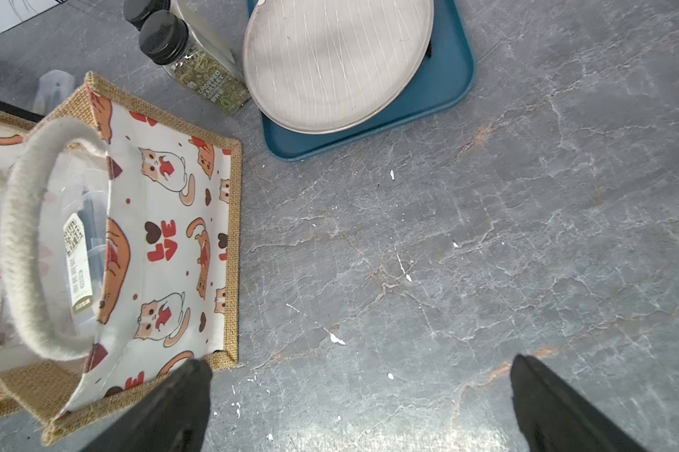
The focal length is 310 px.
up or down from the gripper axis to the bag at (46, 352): down
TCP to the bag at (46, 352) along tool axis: 0.029m
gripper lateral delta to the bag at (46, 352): 0.137m left
